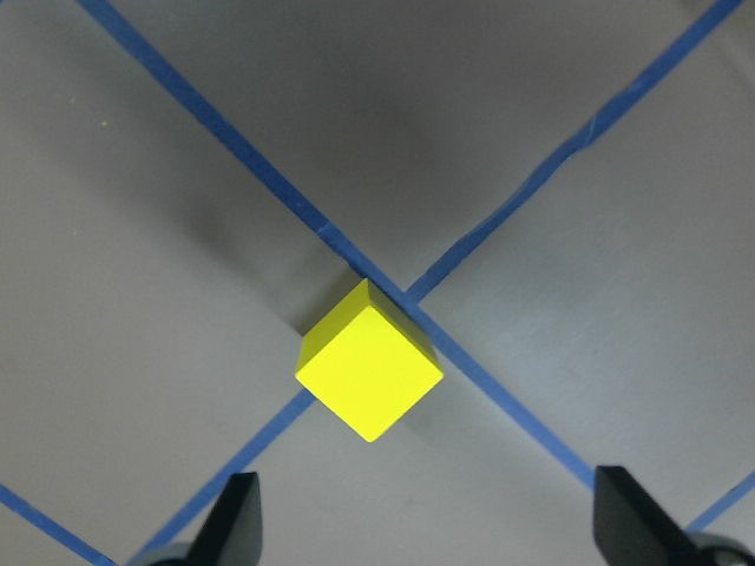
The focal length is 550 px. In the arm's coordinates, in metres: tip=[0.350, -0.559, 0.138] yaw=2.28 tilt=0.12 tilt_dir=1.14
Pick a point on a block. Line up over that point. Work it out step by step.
Block: pixel (368, 362)
Where the gripper would land: (398, 366)
Offset right in the image ≈ -0.014 m
Offset up in the image ≈ 0.003 m
Image right, in the arm's axes = (cos(yaw), sin(yaw)) = (cos(2.28), sin(2.28)) = (-0.651, 0.759)
Image up, in the arm's axes = (-sin(yaw), cos(yaw)) = (-0.759, -0.651)
Move = offset right × image right + offset up × image up = -0.014 × (-0.651, 0.759) + 0.003 × (-0.759, -0.651) = (0.007, -0.013) m
Target = tip + move = (0.350, -0.559) + (0.007, -0.013) = (0.357, -0.572) m
Distance to move = √(0.007² + (-0.013)²) = 0.015 m
Lined up already (within 0.02 m)? 0.015 < 0.02, so yes
